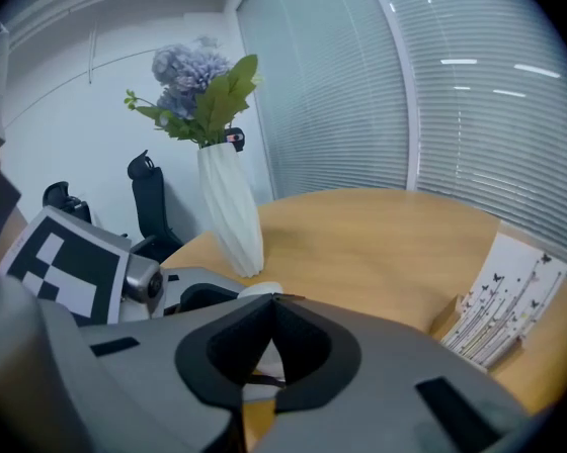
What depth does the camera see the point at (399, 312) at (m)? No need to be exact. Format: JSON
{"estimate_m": 0.16}
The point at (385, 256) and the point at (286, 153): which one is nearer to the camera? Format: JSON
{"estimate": "point at (385, 256)"}
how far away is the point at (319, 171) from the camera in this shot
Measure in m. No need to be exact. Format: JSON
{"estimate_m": 0.87}
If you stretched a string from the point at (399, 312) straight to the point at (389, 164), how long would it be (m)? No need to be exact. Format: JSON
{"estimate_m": 0.61}
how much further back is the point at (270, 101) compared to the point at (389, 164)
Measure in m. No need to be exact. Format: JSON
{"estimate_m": 0.36}
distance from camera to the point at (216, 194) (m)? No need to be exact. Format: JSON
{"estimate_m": 0.17}
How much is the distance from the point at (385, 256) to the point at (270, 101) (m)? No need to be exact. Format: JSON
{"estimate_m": 1.19}
